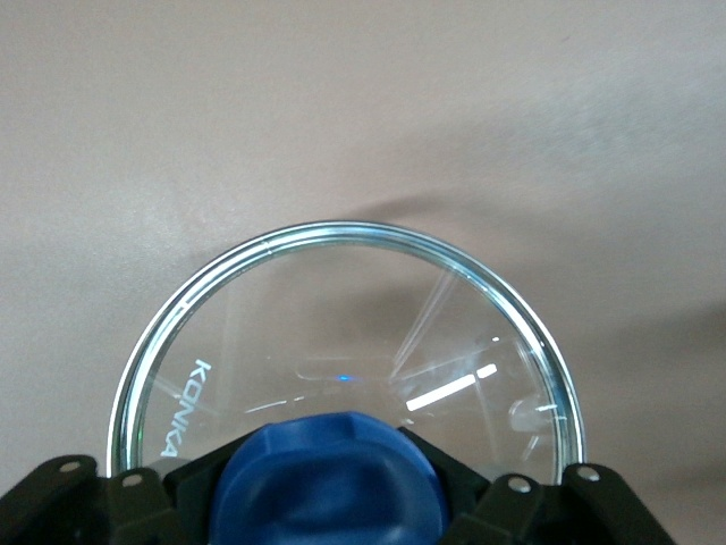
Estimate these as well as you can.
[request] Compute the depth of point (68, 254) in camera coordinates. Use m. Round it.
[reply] 0.25 m
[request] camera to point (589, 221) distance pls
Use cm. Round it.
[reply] 24 cm
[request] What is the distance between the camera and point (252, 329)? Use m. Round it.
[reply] 0.25 m
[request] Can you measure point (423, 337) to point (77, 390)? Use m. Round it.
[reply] 0.21 m
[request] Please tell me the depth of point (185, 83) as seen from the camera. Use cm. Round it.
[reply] 23 cm
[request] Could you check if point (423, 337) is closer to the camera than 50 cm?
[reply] yes
